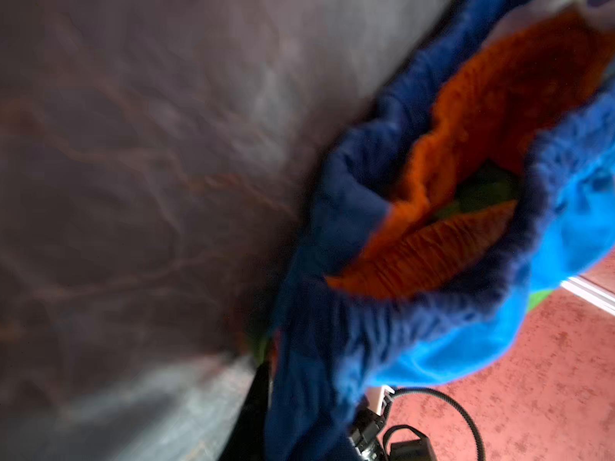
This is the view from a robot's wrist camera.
The point at x=351, y=405 has a depth from the camera of 7 cm.
Measured from the camera, the point at x=486, y=431 is 72 cm away.
Taking depth into account, the point at x=477, y=403 and the point at x=351, y=405 are 89 cm apart.
The point at x=417, y=415 has a depth from the camera of 75 cm.
As the crow flies, the point at x=449, y=424 to the point at x=571, y=392 is 31 cm.
